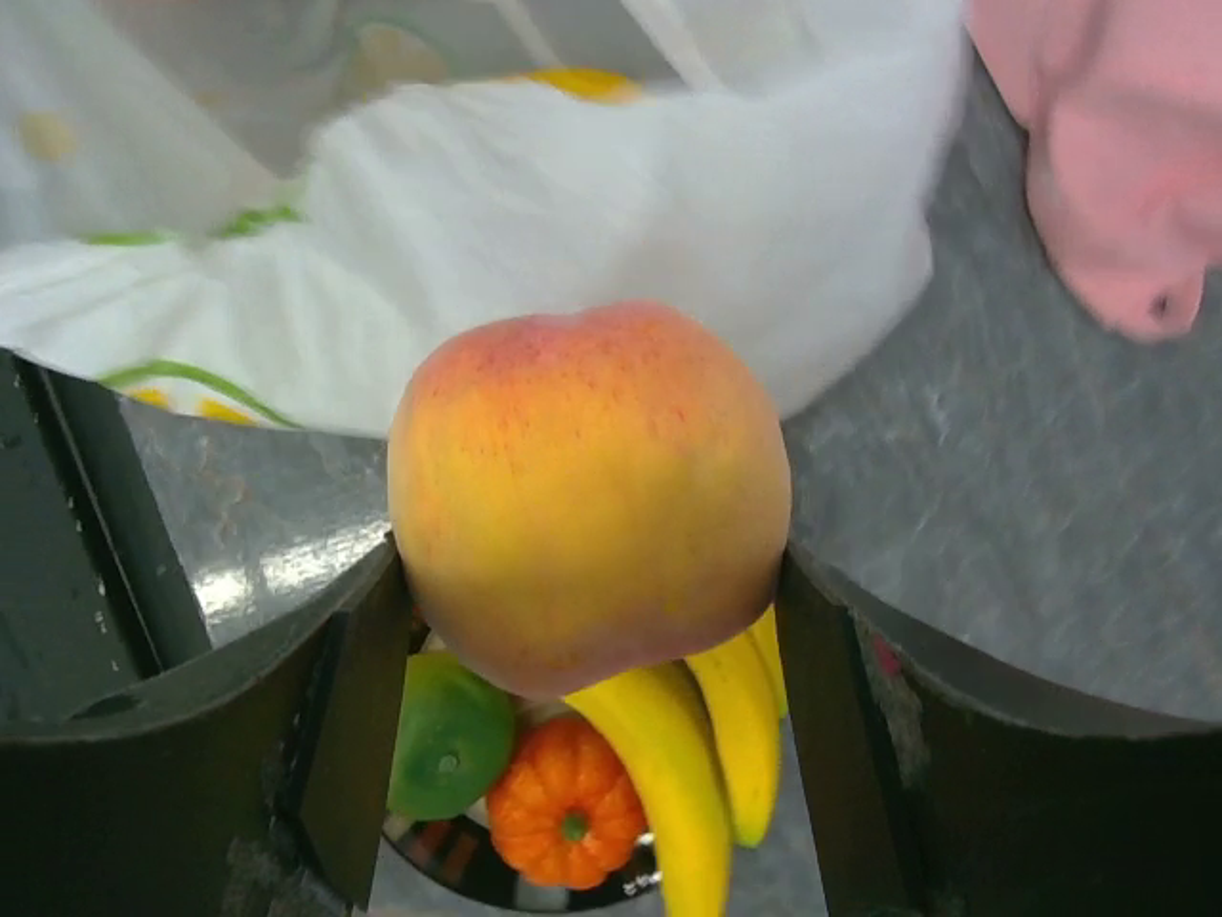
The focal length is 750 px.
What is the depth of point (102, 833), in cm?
5.6
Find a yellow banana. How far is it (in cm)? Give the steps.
Position in the image: (732, 673)
Endpoints: (717, 747), (779, 730)
Apparent span = sqrt((779 - 717)^2 + (747 - 730)^2) = 64 px
Real span: about 2.8 cm
Distance from the camera = focal length * real span / apparent span = 750 * 2.8 / 64 = 32.8 cm
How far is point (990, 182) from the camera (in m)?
0.395
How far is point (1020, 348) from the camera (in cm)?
41.0
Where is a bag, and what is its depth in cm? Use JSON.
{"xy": [367, 205], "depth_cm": 19.0}
